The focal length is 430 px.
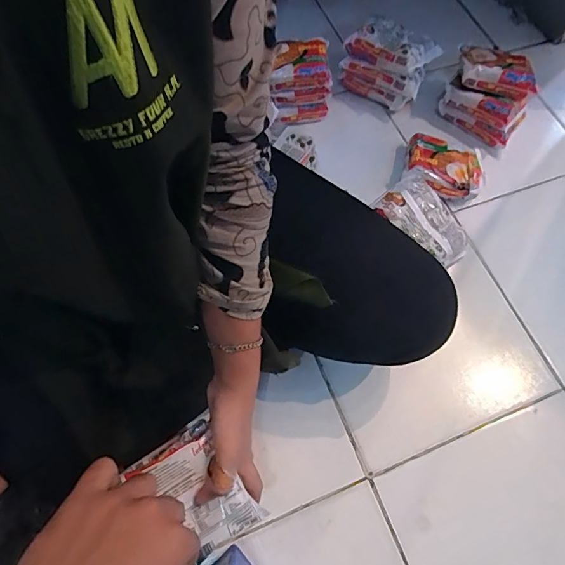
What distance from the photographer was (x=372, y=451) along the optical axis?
0.532 metres

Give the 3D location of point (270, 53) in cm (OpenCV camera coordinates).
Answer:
(-0.8, -15.6, 29.3)

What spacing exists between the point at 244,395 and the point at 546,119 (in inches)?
31.69

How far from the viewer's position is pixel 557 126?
0.807m

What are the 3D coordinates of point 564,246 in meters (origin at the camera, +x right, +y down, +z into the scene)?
(0.485, -0.062, 0.737)

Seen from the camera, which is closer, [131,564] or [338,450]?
[131,564]

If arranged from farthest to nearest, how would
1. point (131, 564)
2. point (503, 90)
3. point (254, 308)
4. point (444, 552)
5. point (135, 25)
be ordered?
point (503, 90) > point (444, 552) > point (254, 308) > point (131, 564) > point (135, 25)

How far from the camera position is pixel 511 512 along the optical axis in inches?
20.51

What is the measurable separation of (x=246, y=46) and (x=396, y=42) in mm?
547

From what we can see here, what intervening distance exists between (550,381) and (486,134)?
1.379 feet

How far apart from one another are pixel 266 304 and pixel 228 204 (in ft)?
0.342

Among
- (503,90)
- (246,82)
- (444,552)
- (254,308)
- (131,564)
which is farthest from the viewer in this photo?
(503,90)

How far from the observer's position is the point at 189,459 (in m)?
0.402

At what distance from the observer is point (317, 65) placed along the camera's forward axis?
2.198 feet

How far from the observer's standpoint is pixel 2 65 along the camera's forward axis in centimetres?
16.3

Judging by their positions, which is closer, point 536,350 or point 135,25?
point 135,25

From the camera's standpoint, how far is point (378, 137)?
0.771 metres

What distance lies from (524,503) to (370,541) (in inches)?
7.84

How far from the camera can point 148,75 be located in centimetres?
20.3

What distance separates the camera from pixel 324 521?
1.640 ft

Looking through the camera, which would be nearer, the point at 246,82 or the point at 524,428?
the point at 246,82

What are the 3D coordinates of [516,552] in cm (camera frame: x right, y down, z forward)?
(27.3, 31.5, 50.0)

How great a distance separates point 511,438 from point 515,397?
0.172ft
